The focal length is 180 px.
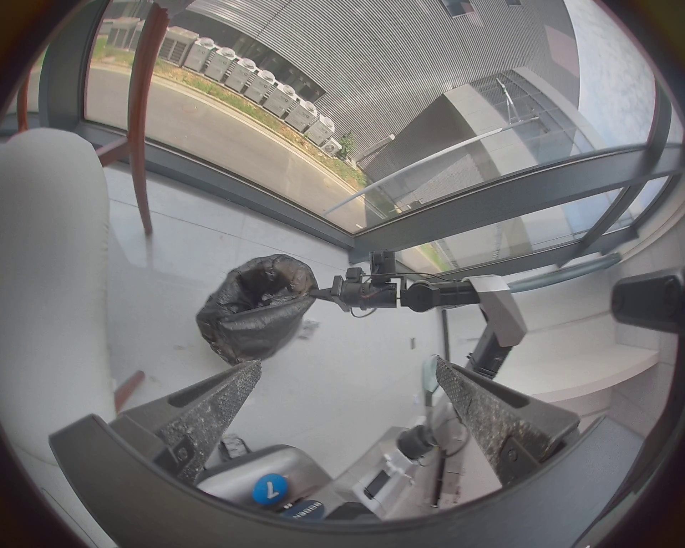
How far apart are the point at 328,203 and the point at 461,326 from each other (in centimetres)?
295.2

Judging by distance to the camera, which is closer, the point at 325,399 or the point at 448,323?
the point at 325,399

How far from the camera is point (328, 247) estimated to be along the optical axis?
1.017 meters

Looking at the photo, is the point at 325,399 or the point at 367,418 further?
the point at 367,418

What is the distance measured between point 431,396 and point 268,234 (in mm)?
2369

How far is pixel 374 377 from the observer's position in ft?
3.619

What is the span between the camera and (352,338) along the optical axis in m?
1.014

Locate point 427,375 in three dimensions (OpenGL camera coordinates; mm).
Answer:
(978, -1149, -1826)

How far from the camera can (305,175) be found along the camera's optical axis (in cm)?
65.9

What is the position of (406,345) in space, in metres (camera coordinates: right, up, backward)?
(0.596, -0.649, -1.579)

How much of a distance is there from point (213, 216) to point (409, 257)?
1.464 metres

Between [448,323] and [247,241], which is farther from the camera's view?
[448,323]

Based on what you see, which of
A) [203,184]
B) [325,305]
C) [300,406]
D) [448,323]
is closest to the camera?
[203,184]

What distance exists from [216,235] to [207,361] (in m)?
0.422

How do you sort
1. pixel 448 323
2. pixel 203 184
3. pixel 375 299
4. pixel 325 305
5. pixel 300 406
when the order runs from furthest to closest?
1. pixel 448 323
2. pixel 325 305
3. pixel 300 406
4. pixel 203 184
5. pixel 375 299

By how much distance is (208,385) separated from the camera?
0.191ft

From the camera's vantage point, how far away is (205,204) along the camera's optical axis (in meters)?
0.551

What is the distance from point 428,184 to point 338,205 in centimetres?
42.7

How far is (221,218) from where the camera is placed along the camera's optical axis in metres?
0.593

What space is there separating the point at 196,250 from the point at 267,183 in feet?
1.251

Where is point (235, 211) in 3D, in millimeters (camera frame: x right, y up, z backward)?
(-412, 243, -642)

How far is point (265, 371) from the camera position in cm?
60.9

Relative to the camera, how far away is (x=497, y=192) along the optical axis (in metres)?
0.622
